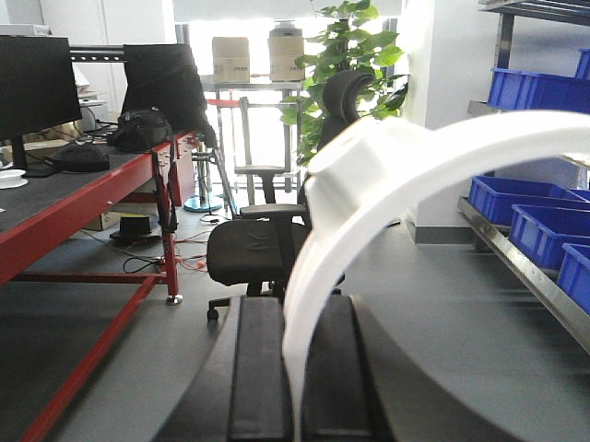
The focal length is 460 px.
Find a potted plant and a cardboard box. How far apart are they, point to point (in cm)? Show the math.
Potted plant: at (351, 48), depth ≈ 286.1 cm
Cardboard box: at (230, 50), depth ≈ 293.3 cm
Gap in the image plane ≈ 76.4 cm
Depth gap = 293.3 − 286.1 = 7.2 cm
Total distance = √(gap in the image plane² + depth gap²) = √(76.4² + 7.2²) = 76.7 cm
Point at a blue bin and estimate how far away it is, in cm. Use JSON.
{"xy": [492, 195], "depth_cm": 212.7}
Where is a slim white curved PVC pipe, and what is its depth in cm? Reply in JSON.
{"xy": [382, 166], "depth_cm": 8.5}
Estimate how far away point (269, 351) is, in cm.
8.8
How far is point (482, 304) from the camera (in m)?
2.12
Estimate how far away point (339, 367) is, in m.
0.09
